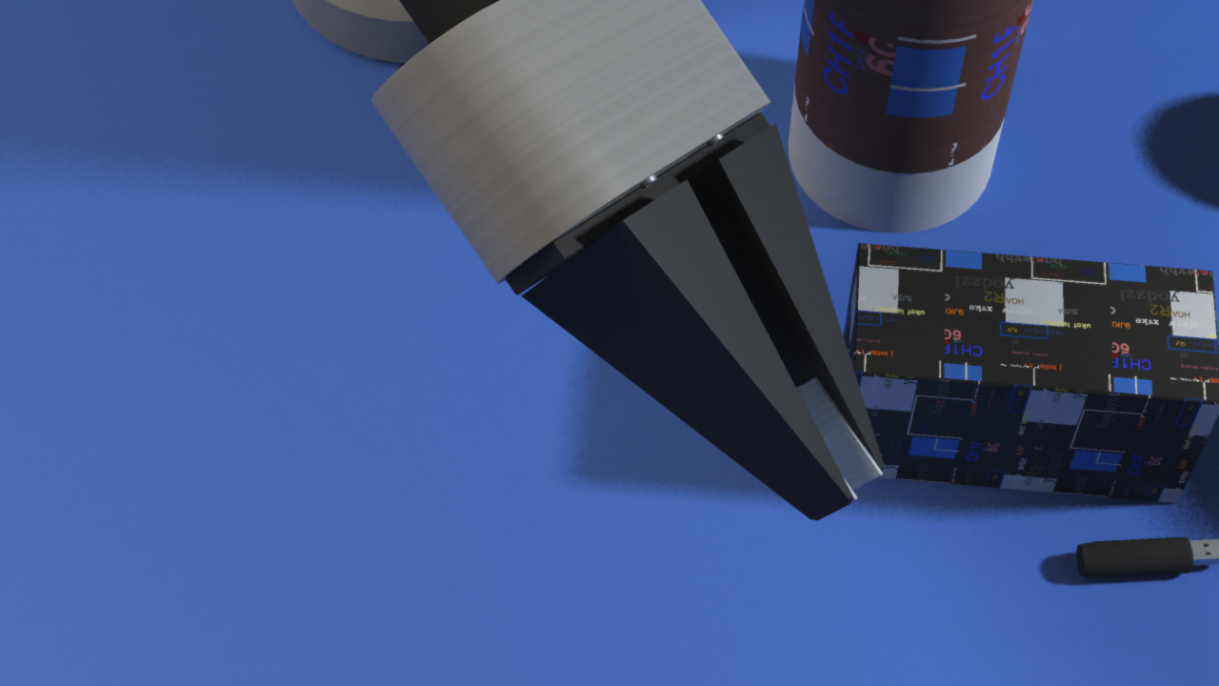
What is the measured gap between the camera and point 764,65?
90.4 centimetres

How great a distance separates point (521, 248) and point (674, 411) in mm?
70

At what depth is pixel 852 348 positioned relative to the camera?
739 mm

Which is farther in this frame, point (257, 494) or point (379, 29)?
point (379, 29)

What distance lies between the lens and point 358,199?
0.862 metres

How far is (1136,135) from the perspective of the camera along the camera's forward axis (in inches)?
34.65

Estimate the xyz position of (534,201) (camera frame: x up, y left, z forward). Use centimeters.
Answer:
(3.7, 1.9, 52.7)

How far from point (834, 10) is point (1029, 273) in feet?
0.404

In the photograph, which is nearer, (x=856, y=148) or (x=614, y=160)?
(x=614, y=160)

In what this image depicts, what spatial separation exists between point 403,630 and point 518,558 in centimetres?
5.1

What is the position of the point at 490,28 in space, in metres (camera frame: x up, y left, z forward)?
(0.082, 0.031, 0.528)

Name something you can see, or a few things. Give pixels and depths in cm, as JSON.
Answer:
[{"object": "box", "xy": [1034, 370], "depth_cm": 72.6}]

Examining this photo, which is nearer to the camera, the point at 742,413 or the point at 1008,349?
the point at 742,413

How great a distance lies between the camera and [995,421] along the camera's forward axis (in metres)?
0.743

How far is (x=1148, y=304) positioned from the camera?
2.432ft

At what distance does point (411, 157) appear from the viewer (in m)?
0.547

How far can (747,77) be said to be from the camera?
58.4 centimetres

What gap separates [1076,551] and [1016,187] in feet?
0.581
